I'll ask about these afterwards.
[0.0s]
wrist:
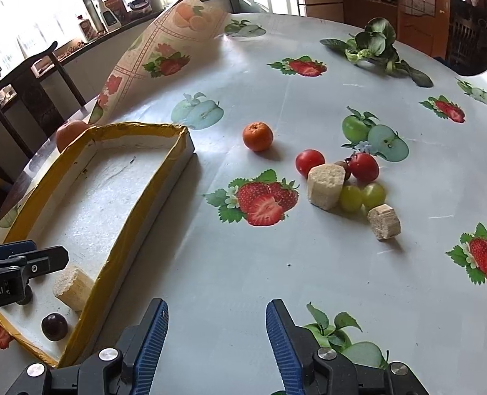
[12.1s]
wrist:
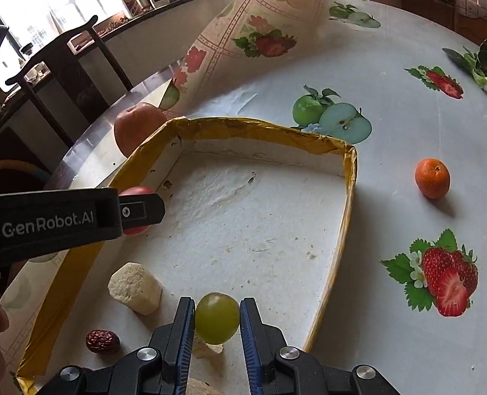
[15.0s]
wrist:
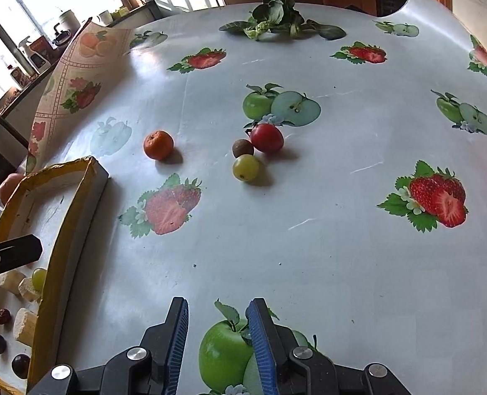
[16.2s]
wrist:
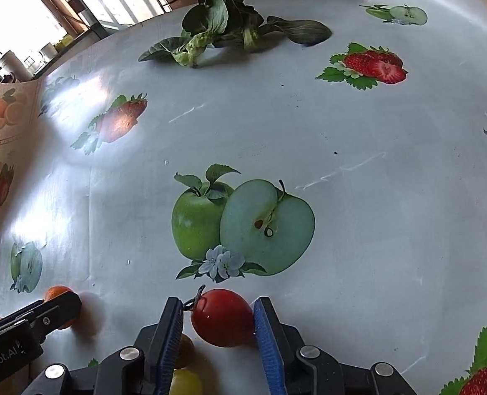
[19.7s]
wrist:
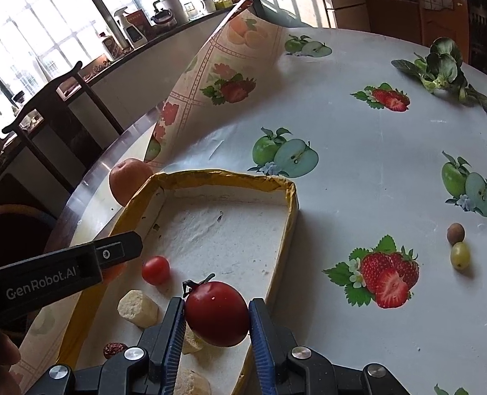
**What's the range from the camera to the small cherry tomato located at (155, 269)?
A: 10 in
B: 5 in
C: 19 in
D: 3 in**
A

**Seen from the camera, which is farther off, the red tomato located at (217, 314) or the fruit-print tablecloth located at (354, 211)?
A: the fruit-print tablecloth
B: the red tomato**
A

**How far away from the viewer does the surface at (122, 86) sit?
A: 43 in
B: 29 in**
A

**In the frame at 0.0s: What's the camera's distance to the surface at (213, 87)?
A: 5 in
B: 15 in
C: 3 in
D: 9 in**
B

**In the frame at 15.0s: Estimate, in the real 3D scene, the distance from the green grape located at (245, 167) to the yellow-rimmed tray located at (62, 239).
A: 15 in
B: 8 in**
B

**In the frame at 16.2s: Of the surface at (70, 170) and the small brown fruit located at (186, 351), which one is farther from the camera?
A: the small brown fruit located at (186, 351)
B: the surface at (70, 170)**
B

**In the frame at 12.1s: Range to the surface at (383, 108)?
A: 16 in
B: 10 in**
B

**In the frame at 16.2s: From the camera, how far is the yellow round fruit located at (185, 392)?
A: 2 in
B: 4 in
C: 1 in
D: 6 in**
B

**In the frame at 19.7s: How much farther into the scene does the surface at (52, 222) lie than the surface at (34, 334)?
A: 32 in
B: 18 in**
A

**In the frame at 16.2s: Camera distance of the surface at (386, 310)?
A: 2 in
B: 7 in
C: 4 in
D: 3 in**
C

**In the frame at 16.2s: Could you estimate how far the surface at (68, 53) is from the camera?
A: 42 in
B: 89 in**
A

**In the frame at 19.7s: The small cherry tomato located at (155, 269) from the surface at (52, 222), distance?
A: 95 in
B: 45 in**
B

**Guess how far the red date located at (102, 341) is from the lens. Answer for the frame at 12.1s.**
6 in

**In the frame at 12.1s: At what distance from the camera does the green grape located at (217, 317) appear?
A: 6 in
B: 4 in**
B

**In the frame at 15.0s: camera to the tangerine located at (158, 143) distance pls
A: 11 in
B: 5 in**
A

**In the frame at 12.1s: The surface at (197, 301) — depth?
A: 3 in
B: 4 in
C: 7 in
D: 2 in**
C

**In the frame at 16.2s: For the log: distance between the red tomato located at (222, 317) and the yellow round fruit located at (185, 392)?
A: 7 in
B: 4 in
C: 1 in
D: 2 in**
D

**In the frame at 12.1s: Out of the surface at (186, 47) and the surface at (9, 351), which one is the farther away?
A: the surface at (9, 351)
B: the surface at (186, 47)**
B

